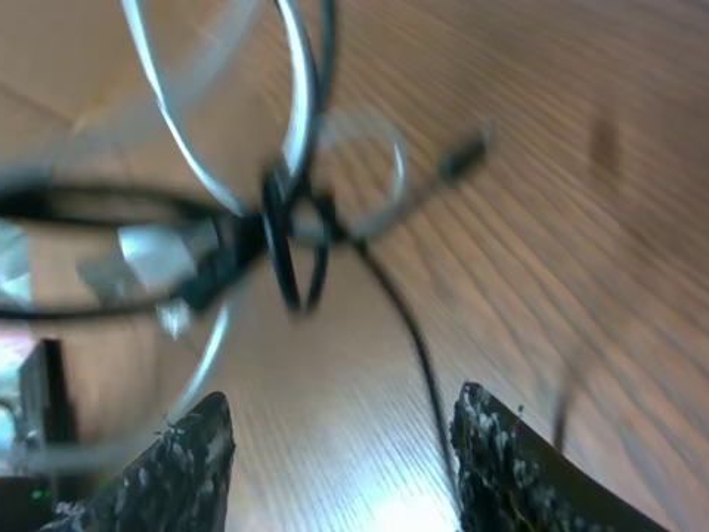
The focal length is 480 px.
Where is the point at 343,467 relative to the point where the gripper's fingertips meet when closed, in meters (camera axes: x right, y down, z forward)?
(-0.002, 0.087, 0.194)

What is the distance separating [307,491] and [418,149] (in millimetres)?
234

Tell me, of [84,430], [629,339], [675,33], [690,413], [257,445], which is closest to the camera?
[690,413]

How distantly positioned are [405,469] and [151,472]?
22.7 centimetres

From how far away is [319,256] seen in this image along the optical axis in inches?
13.95

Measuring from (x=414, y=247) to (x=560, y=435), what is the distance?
5.29 inches

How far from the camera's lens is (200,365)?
15.67 inches

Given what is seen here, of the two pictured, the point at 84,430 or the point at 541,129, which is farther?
the point at 84,430

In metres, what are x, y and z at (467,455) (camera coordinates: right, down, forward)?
(0.019, 0.032, 0.082)

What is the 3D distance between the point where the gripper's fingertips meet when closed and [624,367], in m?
0.180

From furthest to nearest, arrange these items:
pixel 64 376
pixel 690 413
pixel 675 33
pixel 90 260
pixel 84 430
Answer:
1. pixel 90 260
2. pixel 64 376
3. pixel 84 430
4. pixel 675 33
5. pixel 690 413

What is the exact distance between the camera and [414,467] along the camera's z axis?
0.264 meters

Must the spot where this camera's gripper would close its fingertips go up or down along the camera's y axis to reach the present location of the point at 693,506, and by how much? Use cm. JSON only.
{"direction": "down", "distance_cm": 6.0}

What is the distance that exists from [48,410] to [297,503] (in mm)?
345

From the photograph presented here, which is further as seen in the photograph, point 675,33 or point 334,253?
point 334,253

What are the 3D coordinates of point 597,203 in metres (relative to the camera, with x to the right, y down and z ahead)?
(0.124, -0.032, 0.251)

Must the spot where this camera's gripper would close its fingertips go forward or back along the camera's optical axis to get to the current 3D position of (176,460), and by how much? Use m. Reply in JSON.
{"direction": "back", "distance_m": 0.028}

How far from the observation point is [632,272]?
9.11 inches

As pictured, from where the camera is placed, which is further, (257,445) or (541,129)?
(257,445)

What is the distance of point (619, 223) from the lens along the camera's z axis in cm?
24.2

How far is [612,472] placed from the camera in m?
0.212

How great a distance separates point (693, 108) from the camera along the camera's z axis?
0.782 feet

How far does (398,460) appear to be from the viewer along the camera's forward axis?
0.271 meters

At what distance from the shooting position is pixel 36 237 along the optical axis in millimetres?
737

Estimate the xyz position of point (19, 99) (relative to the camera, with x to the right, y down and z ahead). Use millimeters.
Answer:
(-511, -254, 699)

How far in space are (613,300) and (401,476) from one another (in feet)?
0.471

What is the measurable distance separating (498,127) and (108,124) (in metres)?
0.616
